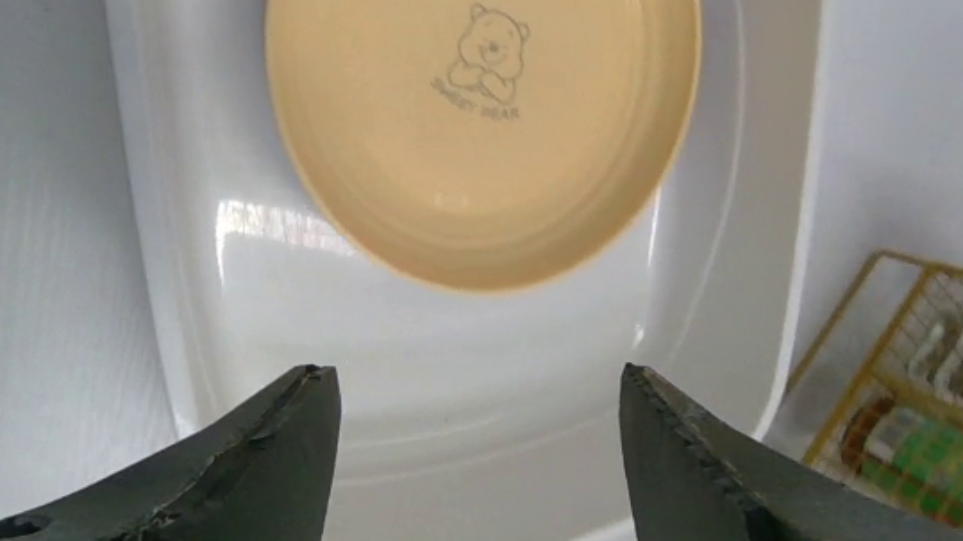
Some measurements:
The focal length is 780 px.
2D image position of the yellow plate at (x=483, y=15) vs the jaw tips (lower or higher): higher
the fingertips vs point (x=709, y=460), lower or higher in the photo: higher
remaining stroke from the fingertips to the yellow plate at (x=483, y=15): 22 cm
